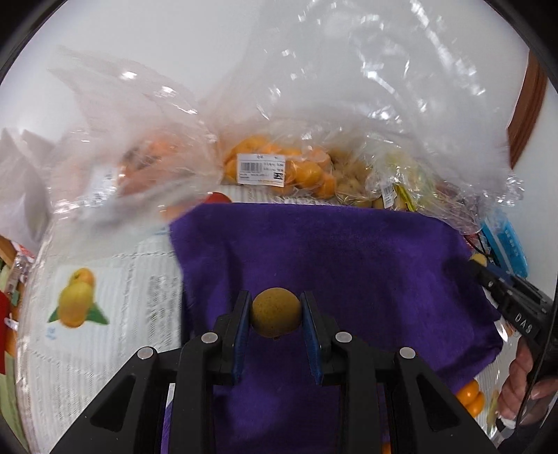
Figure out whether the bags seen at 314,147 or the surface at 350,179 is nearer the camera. bags seen at 314,147
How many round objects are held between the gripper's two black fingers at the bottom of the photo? There is one round object between the gripper's fingers.
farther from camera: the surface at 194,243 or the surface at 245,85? surface at 245,85
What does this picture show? A black gripper holds a round, tan object over a purple surface, with clear plastic bags of produce behind it and a second gripper at the right edge.
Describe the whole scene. A black two-fingered gripper holds a round, brownish object in front of a large purple surface, and part of another dark gripper with a round, tan object at its tip reaches in from the right. Behind the purple area are clear plastic bags, some with orange fruit or vegetables and brownish produce inside, and one has a white barcode label. On the left is a whitish printed surface with a picture of yellow-orange fruit and green leaves, and a few orange round items sit at the lower right.
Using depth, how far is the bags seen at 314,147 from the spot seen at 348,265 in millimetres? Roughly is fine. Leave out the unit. 125
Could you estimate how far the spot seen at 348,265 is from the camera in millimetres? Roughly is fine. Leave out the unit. 204
